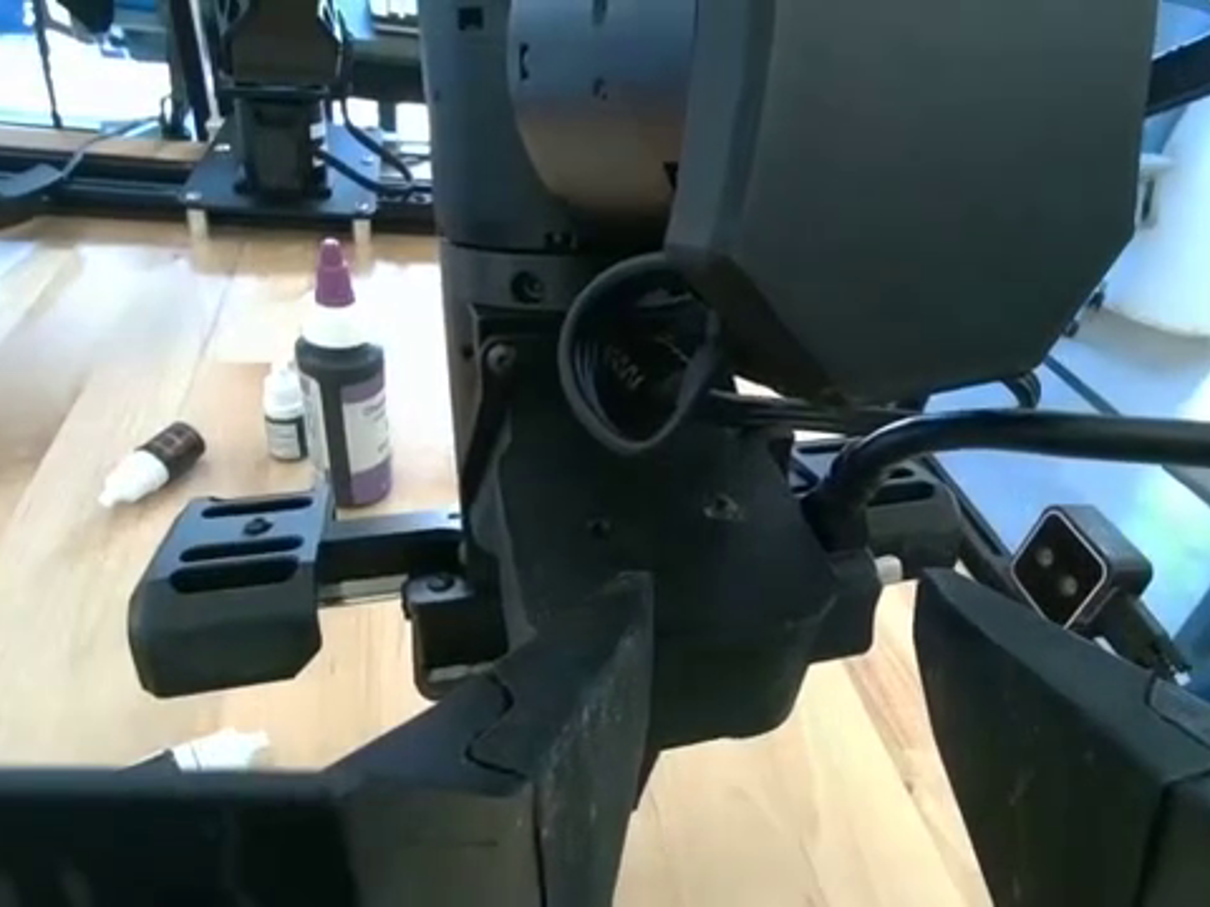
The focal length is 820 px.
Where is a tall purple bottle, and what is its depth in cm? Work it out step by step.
Location: (339, 356)
Edges: (301, 379), (381, 367)
Size in pixels = √((381 − 301)² + (379 − 367)²) = 81 px
Physical size ≈ 3.1 cm
Depth = focal length × physical size ÷ size in pixels = 820 × 3.1 ÷ 81 = 31.4 cm
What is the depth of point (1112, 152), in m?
0.09
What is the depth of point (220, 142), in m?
0.65
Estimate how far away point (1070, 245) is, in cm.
9.1
